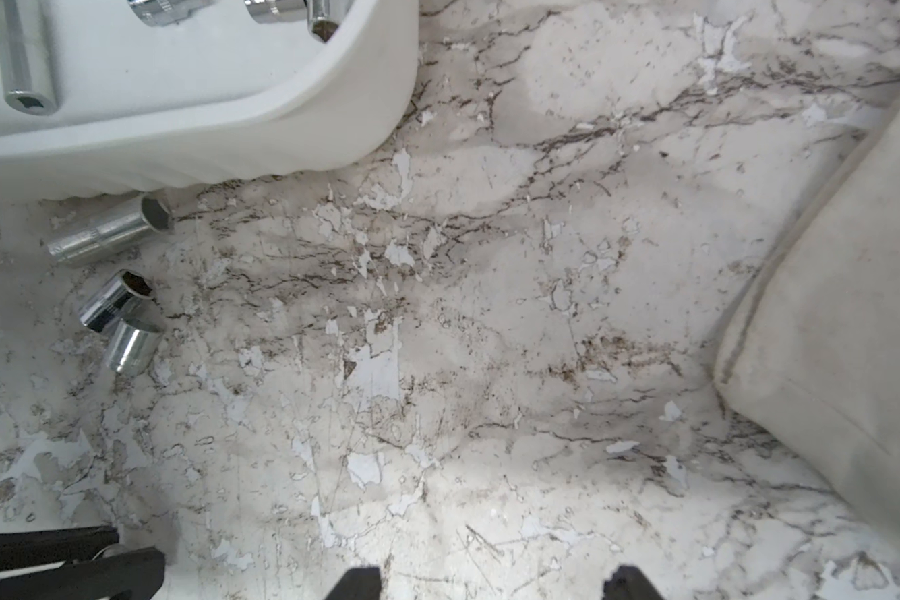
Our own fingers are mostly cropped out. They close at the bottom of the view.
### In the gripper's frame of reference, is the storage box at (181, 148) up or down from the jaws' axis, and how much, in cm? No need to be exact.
up by 7 centimeters

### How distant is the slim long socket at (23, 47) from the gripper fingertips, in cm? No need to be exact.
29 centimeters

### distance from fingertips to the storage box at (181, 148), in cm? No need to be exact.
15 centimeters

